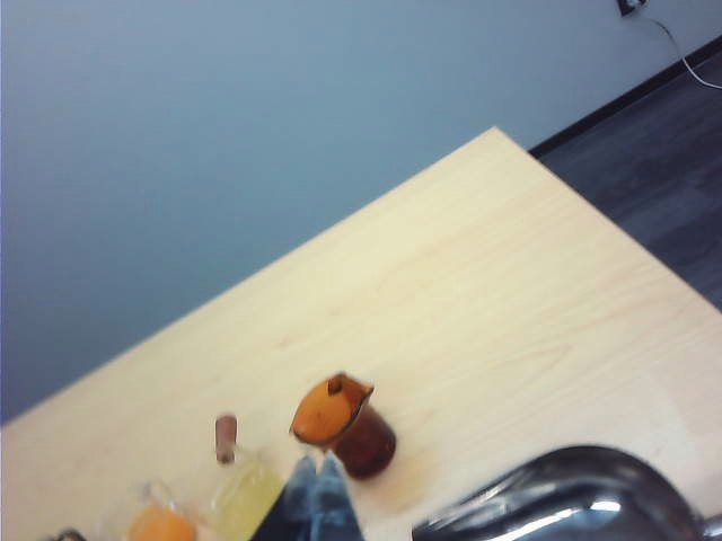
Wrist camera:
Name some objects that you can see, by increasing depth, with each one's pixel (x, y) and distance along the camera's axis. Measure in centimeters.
- yellow translucent bottle: [244, 489]; 39.3 cm
- brown glass pitcher: [336, 415]; 40.8 cm
- brown cork stopper: [226, 425]; 45.3 cm

